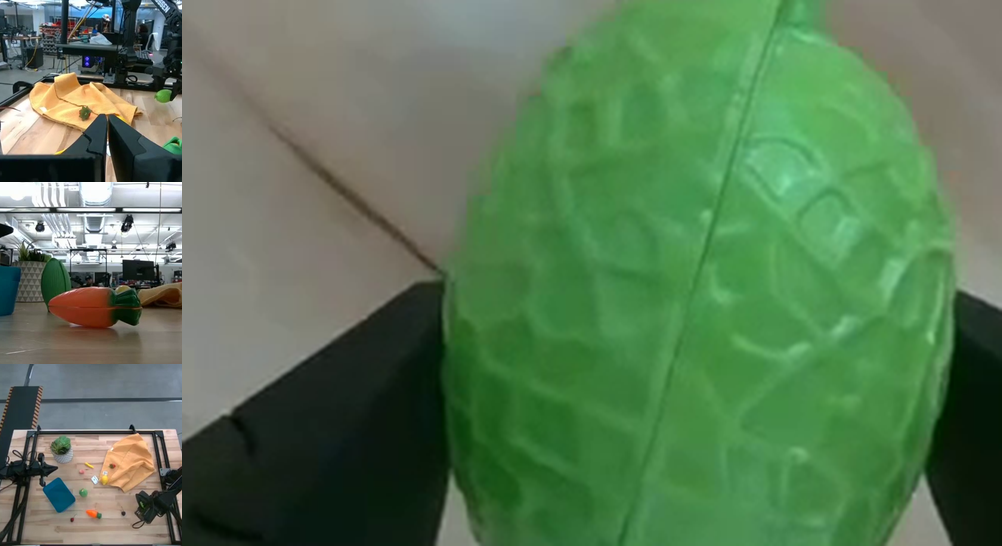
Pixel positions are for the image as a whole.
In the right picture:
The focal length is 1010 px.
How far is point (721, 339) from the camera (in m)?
0.08
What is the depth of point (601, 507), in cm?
8.3
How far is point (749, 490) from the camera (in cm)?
8.1
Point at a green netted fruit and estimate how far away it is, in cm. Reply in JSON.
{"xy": [697, 346], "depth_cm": 7.9}
